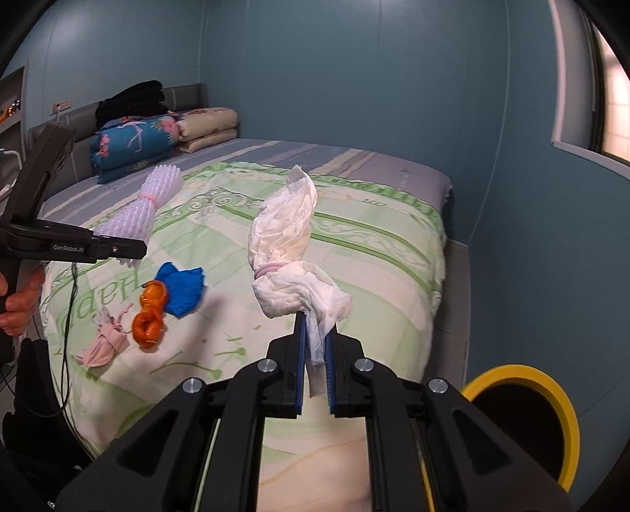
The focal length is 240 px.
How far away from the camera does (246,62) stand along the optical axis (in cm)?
152.9

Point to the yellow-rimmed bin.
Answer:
(524, 425)

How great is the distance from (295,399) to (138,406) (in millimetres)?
266

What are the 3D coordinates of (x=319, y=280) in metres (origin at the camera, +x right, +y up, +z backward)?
(0.002, -0.013, -0.125)

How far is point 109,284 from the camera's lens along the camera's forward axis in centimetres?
35.3

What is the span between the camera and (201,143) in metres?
1.572

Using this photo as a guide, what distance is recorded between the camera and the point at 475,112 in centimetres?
102.7

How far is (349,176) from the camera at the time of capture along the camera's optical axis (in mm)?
976

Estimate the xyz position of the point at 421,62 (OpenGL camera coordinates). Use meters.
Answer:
(0.653, 1.188, -1.024)

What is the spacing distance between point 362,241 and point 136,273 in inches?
18.39

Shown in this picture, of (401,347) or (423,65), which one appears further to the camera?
(423,65)

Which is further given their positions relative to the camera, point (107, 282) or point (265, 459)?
point (107, 282)

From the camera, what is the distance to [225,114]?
169.6 centimetres

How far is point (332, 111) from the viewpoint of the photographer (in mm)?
1493

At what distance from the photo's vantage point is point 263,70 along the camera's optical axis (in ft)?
4.972

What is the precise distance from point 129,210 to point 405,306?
0.385m

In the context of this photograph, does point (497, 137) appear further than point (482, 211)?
No

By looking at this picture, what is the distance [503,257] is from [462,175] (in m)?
0.743
